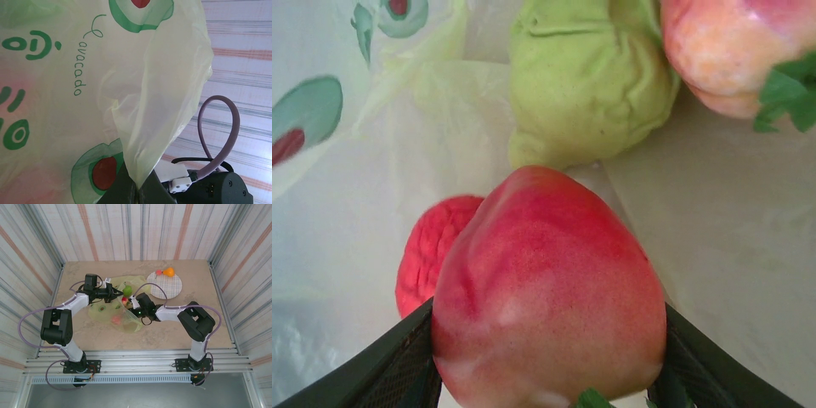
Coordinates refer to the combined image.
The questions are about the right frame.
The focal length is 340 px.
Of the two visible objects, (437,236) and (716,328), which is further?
(437,236)

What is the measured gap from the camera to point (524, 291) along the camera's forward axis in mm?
74

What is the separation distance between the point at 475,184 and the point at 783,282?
0.157m

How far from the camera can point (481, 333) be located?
7.4 centimetres

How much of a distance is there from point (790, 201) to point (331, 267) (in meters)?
0.342

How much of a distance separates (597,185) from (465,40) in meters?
0.154

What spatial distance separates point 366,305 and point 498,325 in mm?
225

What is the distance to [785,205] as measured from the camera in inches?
4.27

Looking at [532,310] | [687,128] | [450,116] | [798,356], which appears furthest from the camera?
[450,116]

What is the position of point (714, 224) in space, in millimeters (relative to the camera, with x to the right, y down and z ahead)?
(62, 8, 120)

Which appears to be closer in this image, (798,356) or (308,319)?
(798,356)

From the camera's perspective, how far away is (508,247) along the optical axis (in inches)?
3.16

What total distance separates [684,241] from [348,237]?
0.282 meters

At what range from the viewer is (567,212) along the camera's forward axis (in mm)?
85

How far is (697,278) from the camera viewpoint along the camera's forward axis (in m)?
0.120

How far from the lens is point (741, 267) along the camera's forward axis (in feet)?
0.368

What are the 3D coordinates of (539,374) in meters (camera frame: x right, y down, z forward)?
(0.000, 0.037, 0.071)

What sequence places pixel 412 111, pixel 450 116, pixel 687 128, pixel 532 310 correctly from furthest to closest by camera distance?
pixel 412 111, pixel 450 116, pixel 687 128, pixel 532 310

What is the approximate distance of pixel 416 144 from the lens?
25.7 cm

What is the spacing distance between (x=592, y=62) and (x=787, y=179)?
2.96 inches

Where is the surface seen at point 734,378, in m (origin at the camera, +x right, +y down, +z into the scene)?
(0.035, 0.032, 0.061)

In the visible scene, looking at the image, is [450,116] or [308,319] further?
[308,319]

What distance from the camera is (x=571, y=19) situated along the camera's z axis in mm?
106
